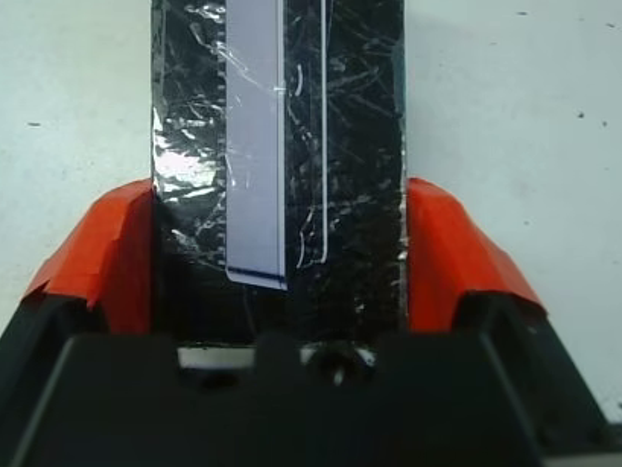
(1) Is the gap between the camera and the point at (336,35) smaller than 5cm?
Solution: No
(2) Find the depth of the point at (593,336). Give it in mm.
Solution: Maybe 141mm.
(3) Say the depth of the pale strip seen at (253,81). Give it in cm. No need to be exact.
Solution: Roughly 11cm from the viewpoint.
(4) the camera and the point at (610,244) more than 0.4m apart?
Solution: No
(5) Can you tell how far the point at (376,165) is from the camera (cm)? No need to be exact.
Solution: Its depth is about 11cm.
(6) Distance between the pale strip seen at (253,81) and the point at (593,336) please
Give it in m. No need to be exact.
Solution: About 0.12m, straight-line.
